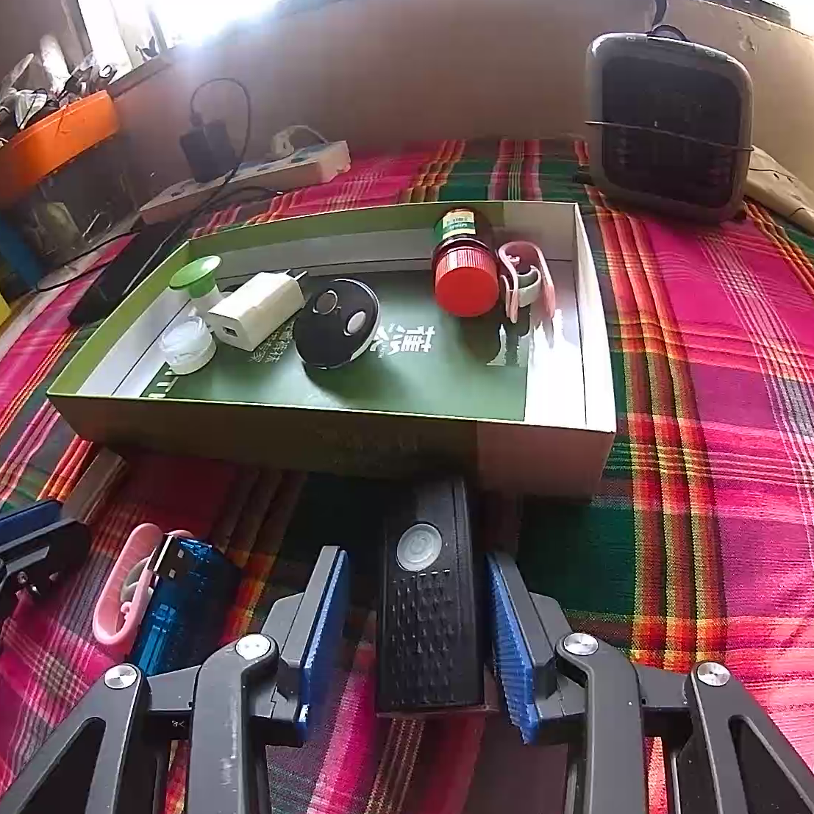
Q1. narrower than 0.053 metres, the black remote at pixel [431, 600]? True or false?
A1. true

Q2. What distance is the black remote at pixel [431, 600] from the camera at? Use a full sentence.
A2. From the viewpoint of this photo, the black remote at pixel [431, 600] is 0.101 metres away.

